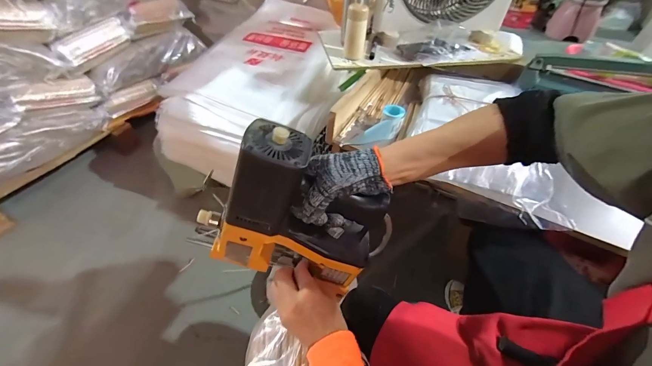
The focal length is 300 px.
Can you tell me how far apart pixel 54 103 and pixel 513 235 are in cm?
140.6

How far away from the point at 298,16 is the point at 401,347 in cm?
116.9

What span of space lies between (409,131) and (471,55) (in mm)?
358

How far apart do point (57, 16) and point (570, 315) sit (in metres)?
1.561

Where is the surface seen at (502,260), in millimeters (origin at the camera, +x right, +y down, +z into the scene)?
(368, 161, 630)

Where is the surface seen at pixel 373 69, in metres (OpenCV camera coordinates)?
(0.122, -0.292, 0.780)

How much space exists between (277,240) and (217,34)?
161.8 centimetres

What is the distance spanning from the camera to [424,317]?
485 mm

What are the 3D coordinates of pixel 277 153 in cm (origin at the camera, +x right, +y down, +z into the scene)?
(-5.0, -3.0, 31.0)

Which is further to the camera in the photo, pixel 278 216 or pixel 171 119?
pixel 171 119

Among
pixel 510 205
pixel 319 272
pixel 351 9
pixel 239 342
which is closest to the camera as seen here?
pixel 319 272

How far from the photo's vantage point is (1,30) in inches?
33.53

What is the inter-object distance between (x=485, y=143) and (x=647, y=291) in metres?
0.180

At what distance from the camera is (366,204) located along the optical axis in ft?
1.204

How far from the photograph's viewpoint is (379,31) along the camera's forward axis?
851 millimetres

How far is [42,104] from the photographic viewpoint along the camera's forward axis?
3.251 feet

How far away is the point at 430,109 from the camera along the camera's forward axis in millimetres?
696

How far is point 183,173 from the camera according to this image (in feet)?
3.763

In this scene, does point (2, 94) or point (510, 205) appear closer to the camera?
point (510, 205)

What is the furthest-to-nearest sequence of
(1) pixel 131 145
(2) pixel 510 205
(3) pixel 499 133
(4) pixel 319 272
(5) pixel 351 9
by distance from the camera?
(1) pixel 131 145
(5) pixel 351 9
(2) pixel 510 205
(4) pixel 319 272
(3) pixel 499 133

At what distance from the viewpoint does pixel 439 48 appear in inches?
31.10

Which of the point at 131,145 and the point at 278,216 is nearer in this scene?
the point at 278,216

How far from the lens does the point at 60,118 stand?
40.97 inches
